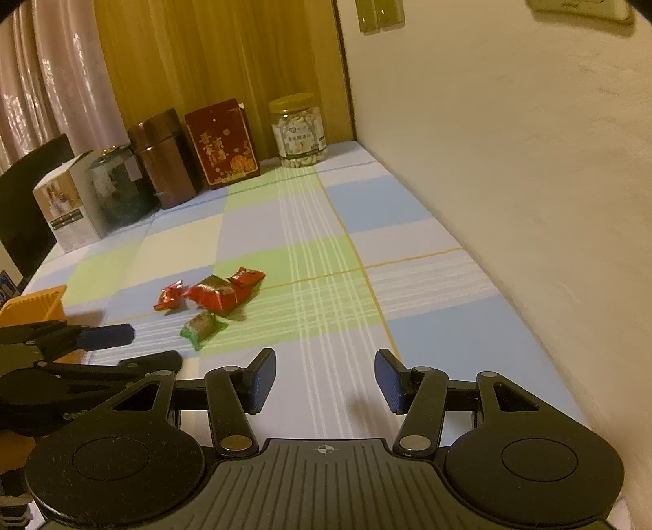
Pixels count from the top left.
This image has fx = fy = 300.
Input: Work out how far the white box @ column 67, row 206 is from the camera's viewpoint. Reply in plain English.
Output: In camera coordinates, the white box @ column 67, row 206 has a depth of 465 mm.
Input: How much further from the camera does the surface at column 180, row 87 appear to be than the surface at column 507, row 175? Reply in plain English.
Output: The front-to-back separation from the surface at column 507, row 175 back to the surface at column 180, row 87 is 282 mm.
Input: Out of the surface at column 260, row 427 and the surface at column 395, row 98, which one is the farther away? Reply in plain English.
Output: Of the surface at column 260, row 427 and the surface at column 395, row 98, the more remote from the camera is the surface at column 395, row 98.
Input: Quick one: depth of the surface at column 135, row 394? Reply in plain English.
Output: Measured from the camera, the surface at column 135, row 394 is 71 mm away.
